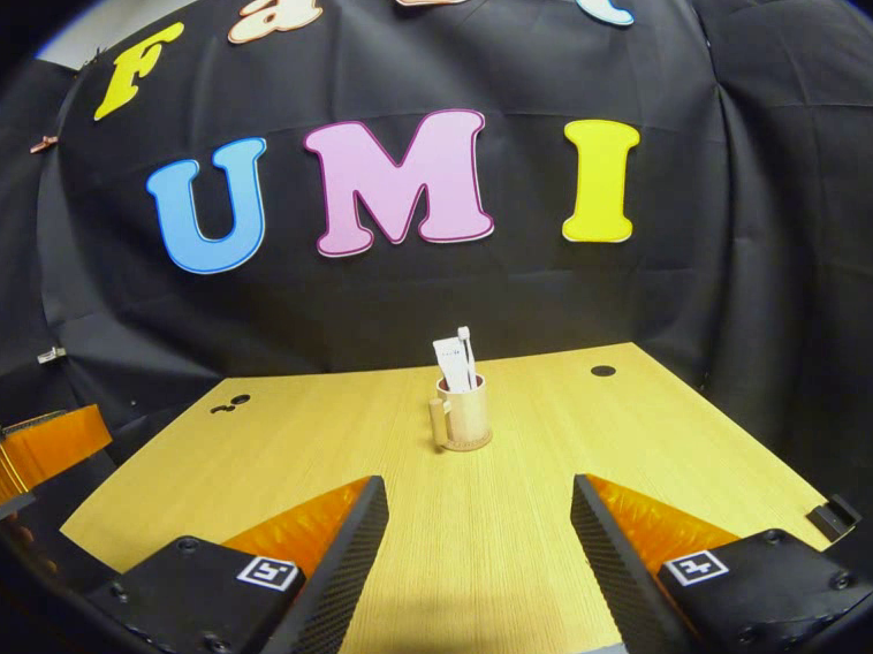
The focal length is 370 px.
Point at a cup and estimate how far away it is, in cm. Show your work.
Location: (457, 410)
Edge pixels: (429, 416), (486, 410)
Span in pixels = √((486 - 429)² + (416 - 410)²) = 57 px
Physical span ≈ 8.5 cm
Distance from the camera = focal length · physical span / span in pixels = 370 · 8.5 / 57 = 55.2 cm
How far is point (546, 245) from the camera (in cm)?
76.3
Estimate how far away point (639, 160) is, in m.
0.692
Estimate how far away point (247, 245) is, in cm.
66.1
